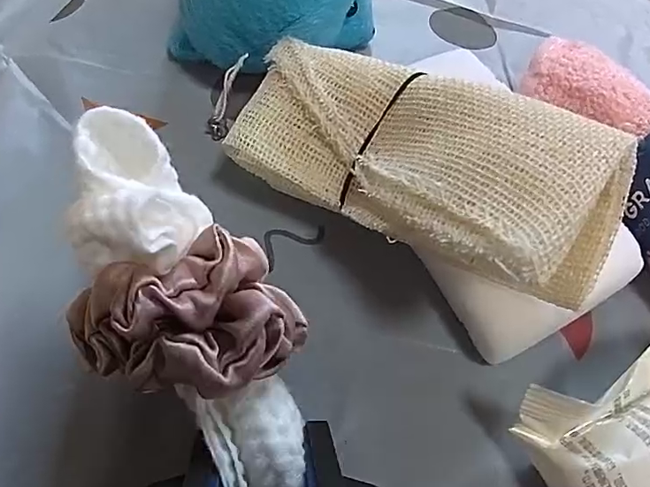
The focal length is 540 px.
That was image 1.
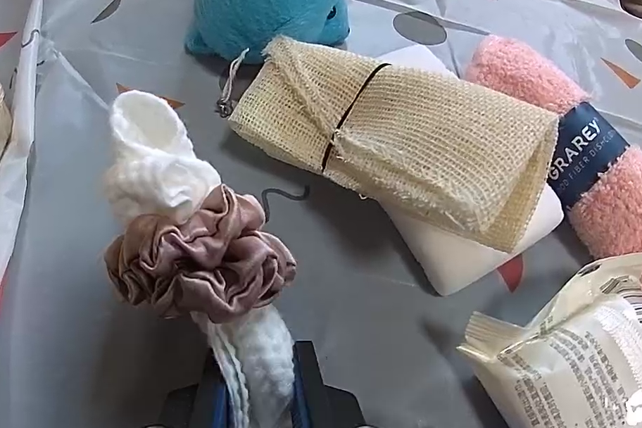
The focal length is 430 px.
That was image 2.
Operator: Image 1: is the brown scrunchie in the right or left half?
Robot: Left
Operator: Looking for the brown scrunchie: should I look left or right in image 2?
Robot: Left
